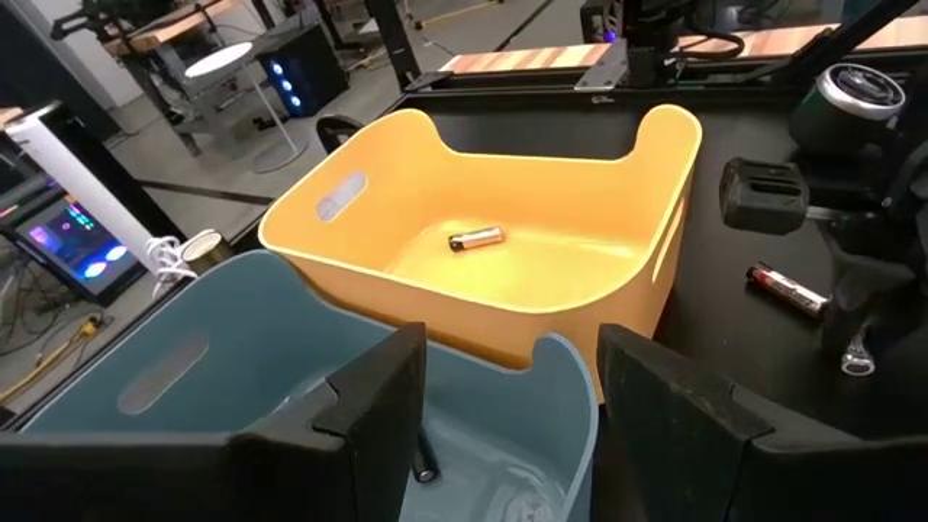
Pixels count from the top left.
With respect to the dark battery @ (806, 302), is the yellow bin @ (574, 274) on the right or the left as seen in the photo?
left
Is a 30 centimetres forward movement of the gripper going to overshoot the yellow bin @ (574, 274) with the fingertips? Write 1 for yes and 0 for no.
1
